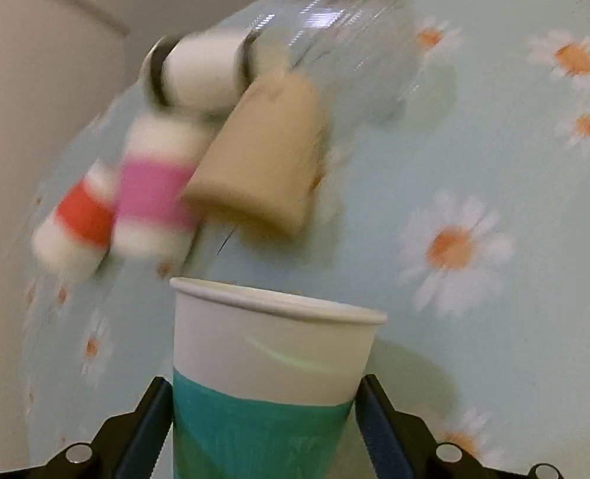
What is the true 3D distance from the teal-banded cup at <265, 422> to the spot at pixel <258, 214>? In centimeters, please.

My estimate is 10.5 cm.

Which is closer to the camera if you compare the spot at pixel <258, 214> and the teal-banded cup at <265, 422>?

the teal-banded cup at <265, 422>

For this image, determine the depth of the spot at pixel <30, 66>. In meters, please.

The spot at pixel <30, 66> sits about 0.797 m away.

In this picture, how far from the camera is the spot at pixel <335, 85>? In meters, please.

0.229 m or so.

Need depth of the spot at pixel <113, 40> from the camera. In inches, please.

46.2 in from the camera.

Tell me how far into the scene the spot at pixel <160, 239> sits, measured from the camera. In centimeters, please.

Estimated at 21.6 cm.

